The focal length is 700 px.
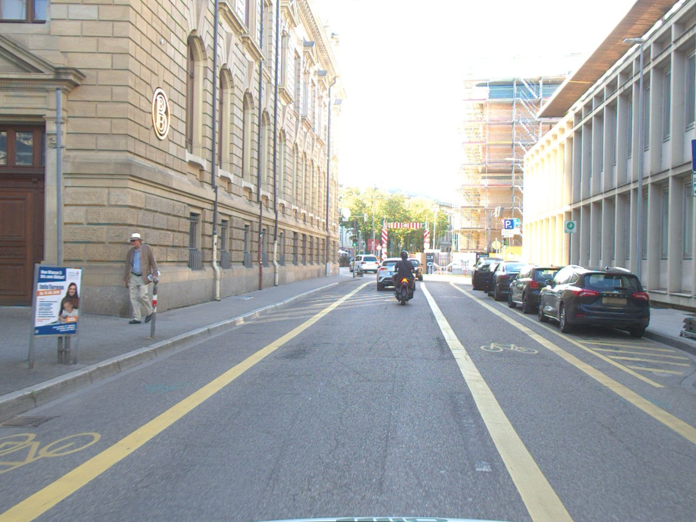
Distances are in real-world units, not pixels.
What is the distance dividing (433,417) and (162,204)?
12.4m

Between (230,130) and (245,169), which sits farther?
(245,169)

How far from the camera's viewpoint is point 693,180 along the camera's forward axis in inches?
535

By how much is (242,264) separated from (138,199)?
10759 millimetres

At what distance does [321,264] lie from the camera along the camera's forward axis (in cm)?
5110

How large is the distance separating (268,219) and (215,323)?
655 inches

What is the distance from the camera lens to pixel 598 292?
14982 millimetres

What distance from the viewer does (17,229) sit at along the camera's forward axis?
52.7ft

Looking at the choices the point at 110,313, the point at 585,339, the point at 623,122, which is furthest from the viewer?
the point at 623,122

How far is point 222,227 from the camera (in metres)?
24.7

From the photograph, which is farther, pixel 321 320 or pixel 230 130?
pixel 230 130

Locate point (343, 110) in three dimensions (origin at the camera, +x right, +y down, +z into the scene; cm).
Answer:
(-39, -1203, 5901)

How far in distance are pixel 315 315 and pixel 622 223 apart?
14.8 metres

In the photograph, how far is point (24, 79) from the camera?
598 inches

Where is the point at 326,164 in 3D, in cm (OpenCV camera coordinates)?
(-167, -692, 5265)

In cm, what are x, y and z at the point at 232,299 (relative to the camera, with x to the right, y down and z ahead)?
(-364, 116, 2219)

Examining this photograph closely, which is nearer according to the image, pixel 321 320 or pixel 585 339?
pixel 585 339

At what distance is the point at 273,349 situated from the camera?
11739 millimetres

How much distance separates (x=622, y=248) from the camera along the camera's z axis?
27.5m

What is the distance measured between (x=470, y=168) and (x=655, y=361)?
60119mm

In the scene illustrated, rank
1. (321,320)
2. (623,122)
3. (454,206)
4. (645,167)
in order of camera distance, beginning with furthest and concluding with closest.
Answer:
(454,206) > (623,122) > (645,167) > (321,320)

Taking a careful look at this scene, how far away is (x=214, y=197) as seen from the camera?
22142mm

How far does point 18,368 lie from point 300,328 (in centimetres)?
730
